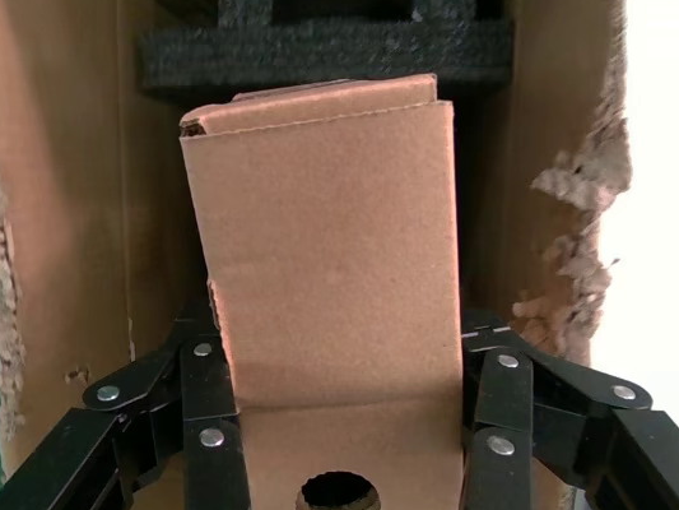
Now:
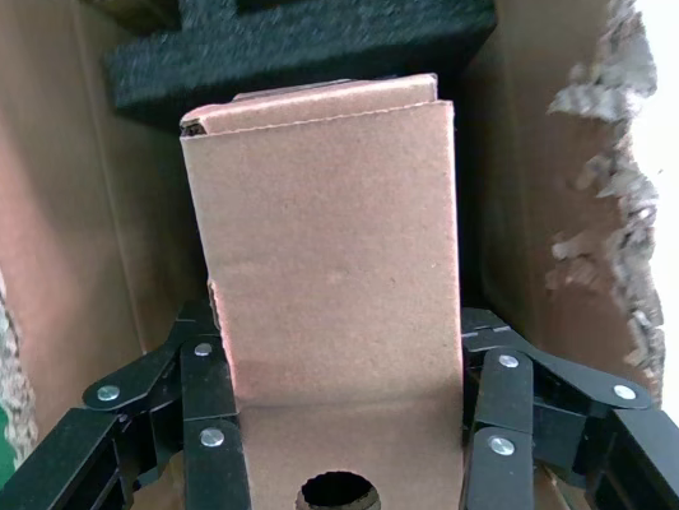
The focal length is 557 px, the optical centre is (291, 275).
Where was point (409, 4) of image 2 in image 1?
[433, 45]
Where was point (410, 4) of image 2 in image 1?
[435, 46]
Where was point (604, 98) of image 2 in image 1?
[579, 187]
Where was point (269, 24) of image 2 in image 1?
[299, 39]
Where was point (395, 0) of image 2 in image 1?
[421, 39]
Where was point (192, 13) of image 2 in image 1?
[230, 13]
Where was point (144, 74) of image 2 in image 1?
[174, 61]
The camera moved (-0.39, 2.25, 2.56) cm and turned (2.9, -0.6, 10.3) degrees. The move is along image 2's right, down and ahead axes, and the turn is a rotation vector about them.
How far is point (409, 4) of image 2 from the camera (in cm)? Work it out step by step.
In image 1: (433, 45)
Lens distortion: small
Without the rotation = (433, 45) rotated by (-2.9, 0.6, -10.3) degrees = (396, 55)
Parallax in y = 55 − 4 = 51 px
Pixels from centre = 55 − 275 = -220 px
Depth = (focal length × move down − pixels from centre × move ahead) ÷ parallax = (557 × 2.25 − (-220) × 2.56) ÷ 51 = (1253.25 − (-563.2)) ÷ 51 = 1816.45 ÷ 51 = 35.6 cm
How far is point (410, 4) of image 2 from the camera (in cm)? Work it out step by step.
In image 1: (435, 46)
Lens distortion: small
Without the rotation = (435, 46) rotated by (-2.9, 0.6, -10.3) degrees = (398, 56)
Parallax in y = 56 − 4 = 52 px
Pixels from centre = 56 − 275 = -219 px
Depth = (focal length × move down − pixels from centre × move ahead) ÷ parallax = (557 × 2.25 − (-219) × 2.56) ÷ 52 = (1253.25 − (-560.64)) ÷ 52 = 1813.89 ÷ 52 = 34.9 cm
